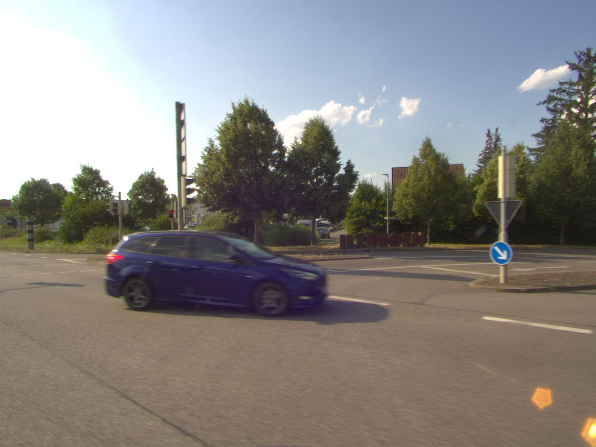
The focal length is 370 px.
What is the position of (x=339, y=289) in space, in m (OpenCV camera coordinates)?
(1.06, 1.62, 9.39)

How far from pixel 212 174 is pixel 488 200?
22282 millimetres

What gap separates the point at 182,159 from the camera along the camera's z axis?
14.6 m

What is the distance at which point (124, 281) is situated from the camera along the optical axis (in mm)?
6906

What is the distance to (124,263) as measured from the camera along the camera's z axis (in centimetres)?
686

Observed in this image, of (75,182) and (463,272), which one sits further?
(75,182)

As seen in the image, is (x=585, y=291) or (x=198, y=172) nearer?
(x=585, y=291)

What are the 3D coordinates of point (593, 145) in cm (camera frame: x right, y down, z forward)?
(2370, -598, 3066)

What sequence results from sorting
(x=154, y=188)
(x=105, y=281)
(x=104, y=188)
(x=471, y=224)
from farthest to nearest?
(x=104, y=188) → (x=154, y=188) → (x=471, y=224) → (x=105, y=281)

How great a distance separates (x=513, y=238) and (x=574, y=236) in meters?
4.74

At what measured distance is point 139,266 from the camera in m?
6.79

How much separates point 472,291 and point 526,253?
65.9 ft

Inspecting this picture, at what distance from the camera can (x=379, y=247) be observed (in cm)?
2603

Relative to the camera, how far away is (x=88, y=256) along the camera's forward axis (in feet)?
68.8

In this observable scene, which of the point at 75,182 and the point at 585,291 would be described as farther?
the point at 75,182

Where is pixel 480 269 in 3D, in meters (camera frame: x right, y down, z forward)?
(7.61, 1.86, 15.62)

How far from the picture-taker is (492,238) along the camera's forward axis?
3377cm

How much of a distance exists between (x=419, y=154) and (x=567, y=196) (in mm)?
13504

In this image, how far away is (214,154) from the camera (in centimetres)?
2353

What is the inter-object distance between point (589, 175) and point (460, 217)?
10.8 meters

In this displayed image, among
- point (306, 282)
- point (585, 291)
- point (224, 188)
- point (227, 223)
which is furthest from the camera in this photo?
point (227, 223)

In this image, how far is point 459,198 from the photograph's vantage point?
28227mm

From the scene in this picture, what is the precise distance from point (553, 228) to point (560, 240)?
1133 mm
